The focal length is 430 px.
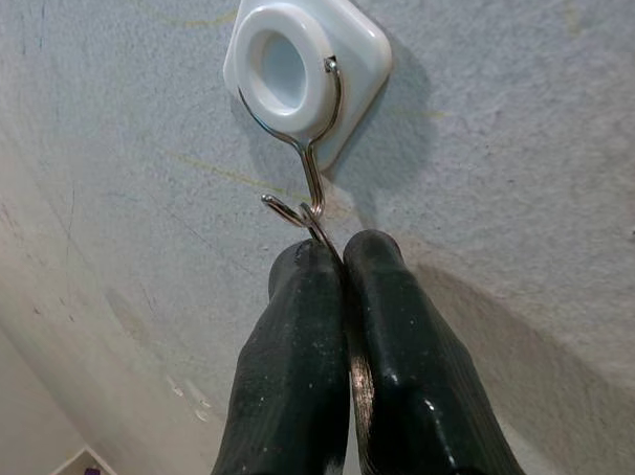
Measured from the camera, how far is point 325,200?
0.128 meters

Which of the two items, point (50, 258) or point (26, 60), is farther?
point (50, 258)

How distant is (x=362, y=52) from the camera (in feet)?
0.308

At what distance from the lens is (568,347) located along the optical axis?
3.96 inches

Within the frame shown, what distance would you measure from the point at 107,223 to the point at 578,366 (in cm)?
24.2

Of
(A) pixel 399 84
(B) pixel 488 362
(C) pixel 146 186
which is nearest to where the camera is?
(A) pixel 399 84

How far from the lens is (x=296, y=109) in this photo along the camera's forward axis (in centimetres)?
10.6

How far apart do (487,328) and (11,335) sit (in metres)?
1.074

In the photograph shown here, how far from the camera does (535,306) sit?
10.1 centimetres

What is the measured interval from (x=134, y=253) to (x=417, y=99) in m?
0.203

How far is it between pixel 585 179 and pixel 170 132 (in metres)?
0.139

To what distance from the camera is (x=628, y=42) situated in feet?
0.219

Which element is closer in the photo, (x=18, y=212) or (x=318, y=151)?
(x=318, y=151)

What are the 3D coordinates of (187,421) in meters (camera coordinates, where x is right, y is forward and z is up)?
(-0.107, 0.348, -0.150)

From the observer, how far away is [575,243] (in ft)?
0.287

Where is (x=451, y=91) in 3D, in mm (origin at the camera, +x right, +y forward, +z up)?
(28, 89, 31)

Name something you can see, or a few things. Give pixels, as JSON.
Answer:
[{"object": "key ring", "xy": [325, 238]}]

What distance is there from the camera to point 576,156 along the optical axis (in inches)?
3.13
